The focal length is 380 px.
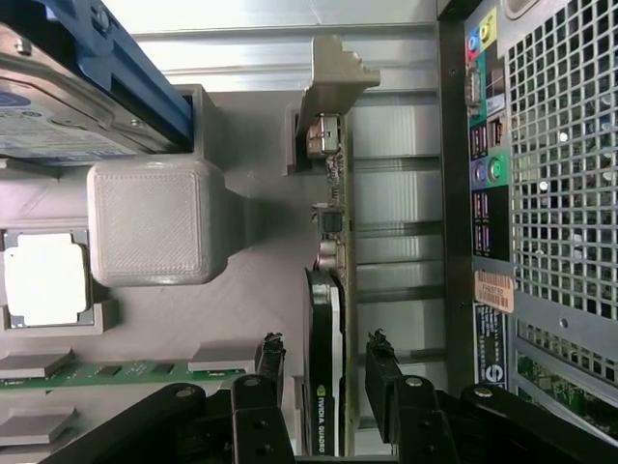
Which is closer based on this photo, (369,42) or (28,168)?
(28,168)

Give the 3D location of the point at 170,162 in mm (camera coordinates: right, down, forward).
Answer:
(-30, -16, 84)

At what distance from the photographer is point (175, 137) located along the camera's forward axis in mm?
167

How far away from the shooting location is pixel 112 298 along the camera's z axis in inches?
8.71

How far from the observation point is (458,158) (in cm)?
21.4

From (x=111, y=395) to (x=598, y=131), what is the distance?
10.55 inches

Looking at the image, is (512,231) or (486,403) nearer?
(486,403)

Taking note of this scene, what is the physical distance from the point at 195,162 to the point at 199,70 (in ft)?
0.549

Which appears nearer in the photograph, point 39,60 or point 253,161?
point 39,60

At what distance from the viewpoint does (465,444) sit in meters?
0.093

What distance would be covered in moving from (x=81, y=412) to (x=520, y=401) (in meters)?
0.236

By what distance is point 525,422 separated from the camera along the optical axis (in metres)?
0.085

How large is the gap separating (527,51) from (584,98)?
0.138ft

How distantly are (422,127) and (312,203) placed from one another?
82mm

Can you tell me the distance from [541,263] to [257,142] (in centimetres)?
15.7

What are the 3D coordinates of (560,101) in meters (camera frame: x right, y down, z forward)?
(0.096, -0.051, 0.143)

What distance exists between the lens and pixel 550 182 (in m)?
0.150

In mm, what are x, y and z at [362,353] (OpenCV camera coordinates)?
(34, 72, 235)

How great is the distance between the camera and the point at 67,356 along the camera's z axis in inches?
8.56

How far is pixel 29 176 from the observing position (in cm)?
20.7

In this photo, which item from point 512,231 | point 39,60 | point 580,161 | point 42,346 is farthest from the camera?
point 42,346

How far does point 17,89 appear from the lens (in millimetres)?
100

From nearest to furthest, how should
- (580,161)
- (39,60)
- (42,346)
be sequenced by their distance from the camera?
(39,60), (580,161), (42,346)
